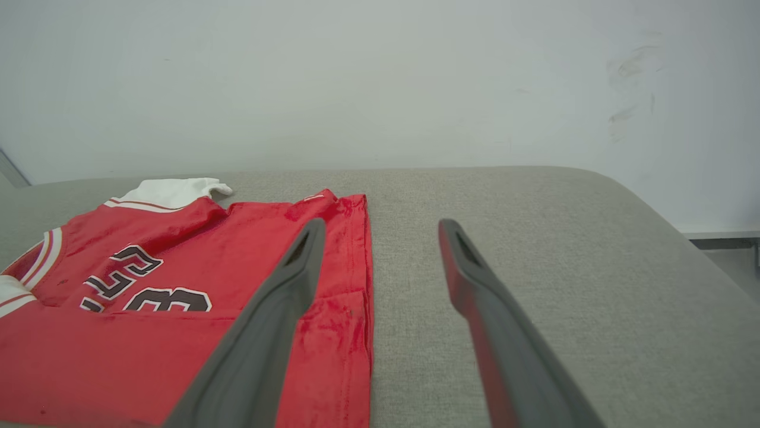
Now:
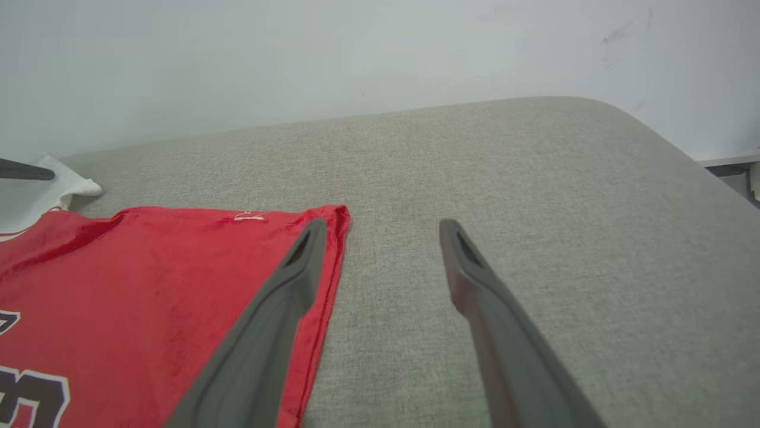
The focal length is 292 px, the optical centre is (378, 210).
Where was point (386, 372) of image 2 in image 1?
[416, 370]
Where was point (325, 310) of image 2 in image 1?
[371, 321]
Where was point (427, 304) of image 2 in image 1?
[449, 325]
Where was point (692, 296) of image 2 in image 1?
[656, 341]
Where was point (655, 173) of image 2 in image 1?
[640, 242]
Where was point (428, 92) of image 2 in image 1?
[453, 152]
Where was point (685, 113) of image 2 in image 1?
[687, 188]
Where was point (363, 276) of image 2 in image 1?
[400, 299]
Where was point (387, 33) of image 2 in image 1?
[422, 103]
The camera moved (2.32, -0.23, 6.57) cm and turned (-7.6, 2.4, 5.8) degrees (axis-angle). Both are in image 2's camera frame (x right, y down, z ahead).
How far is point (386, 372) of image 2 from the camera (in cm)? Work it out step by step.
In image 1: (416, 370)
Lens distortion: small
Corrected for the turn = (416, 370) rotated by (7.6, -2.4, -5.8) degrees = (415, 319)
Parallax in y = 319 - 372 = -53 px
Pixels from centre = 319 - 210 = 109 px
Depth = (focal length × move down - pixels from centre × move ahead) / parallax = (292 × (-0.23) - 109 × 6.57) / (-53) = (-67.16 - 716.13) / (-53) = -783.29 / (-53) = 14.8 cm
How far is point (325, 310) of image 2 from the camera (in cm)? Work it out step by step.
In image 1: (371, 321)
Lens distortion: small
Corrected for the turn = (371, 321) rotated by (7.6, -2.4, -5.8) degrees = (368, 279)
Parallax in x = 368 - 325 = 43 px
Pixels from centre = 368 - 378 = -10 px
Depth = (focal length × move right - pixels from centre × move ahead) / parallax = (292 × 2.32 - (-10) × 6.57) / 43 = (677.44 - (-65.7)) / 43 = 743.14 / 43 = 17.3 cm
